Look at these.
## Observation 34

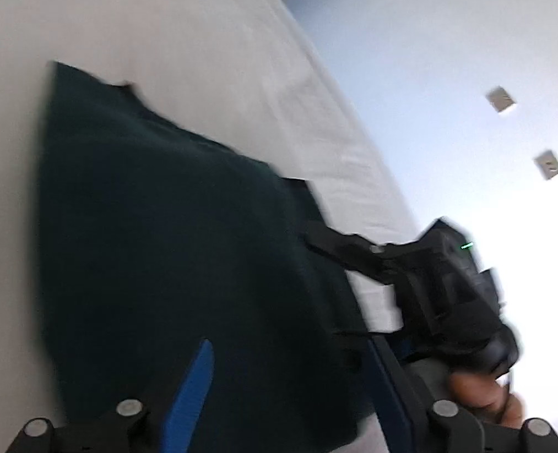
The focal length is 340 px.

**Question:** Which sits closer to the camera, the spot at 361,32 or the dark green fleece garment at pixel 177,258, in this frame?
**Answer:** dark green fleece garment at pixel 177,258

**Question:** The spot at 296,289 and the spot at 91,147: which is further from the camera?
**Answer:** spot at 296,289

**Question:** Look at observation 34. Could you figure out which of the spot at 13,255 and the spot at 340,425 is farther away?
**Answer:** spot at 340,425

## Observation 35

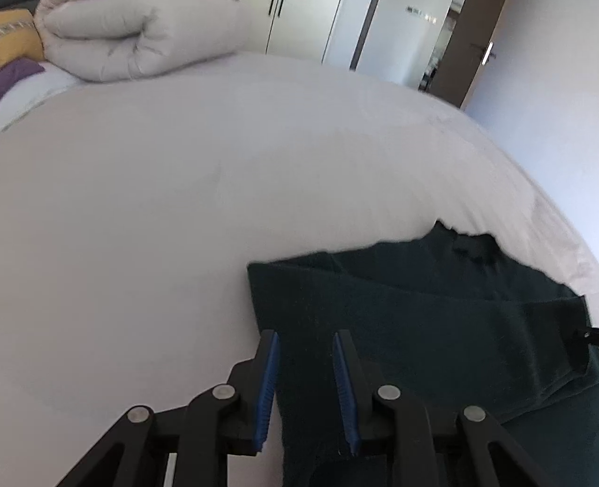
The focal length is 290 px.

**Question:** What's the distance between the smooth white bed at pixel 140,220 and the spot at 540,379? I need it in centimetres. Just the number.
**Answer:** 43.0

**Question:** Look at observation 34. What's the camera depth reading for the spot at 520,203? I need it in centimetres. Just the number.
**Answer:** 103.1

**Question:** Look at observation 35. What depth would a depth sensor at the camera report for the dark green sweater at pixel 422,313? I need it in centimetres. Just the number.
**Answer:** 22.1

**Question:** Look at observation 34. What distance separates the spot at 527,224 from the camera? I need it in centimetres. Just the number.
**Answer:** 101.0

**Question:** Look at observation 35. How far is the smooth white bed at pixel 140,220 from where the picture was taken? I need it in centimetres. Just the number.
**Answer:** 25.8

